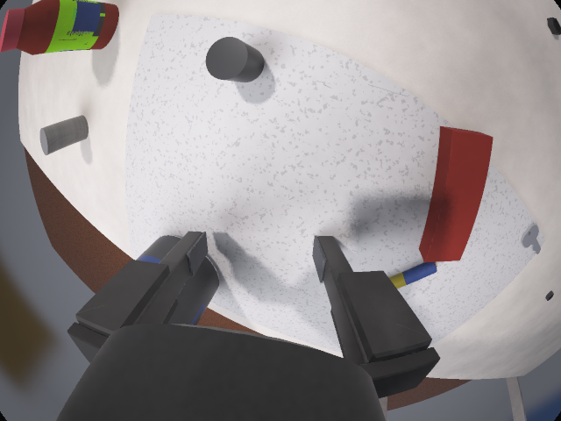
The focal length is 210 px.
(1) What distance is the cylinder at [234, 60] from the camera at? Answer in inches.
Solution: 3.0 inches.
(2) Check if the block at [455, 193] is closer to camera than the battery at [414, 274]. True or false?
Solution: True.
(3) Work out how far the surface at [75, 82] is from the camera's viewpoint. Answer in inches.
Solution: 4.7 inches.
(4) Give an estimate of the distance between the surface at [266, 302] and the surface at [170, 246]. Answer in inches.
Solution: 3.9 inches.
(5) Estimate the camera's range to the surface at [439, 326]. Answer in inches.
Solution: 6.3 inches.
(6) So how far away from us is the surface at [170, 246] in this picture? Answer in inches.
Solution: 6.1 inches.
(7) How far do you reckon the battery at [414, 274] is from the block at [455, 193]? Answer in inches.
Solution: 2.6 inches.
